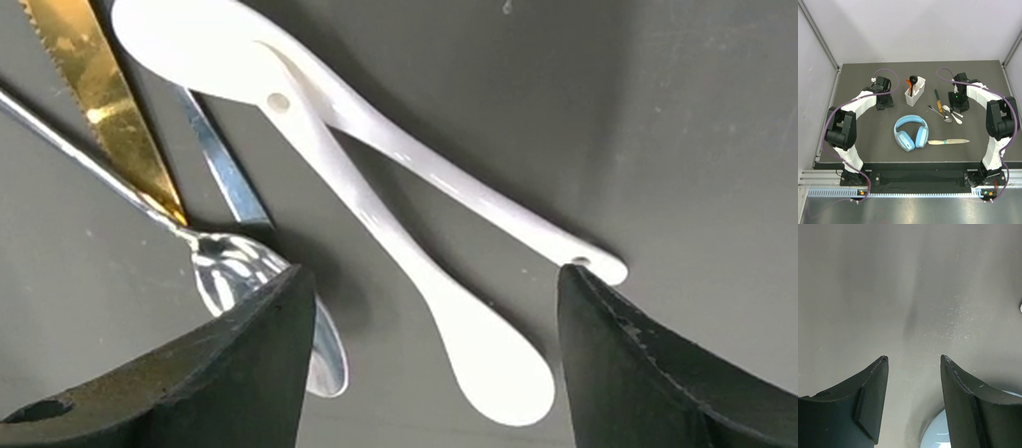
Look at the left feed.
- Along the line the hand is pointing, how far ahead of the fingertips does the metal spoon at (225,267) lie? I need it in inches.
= 0.7
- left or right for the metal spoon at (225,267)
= left
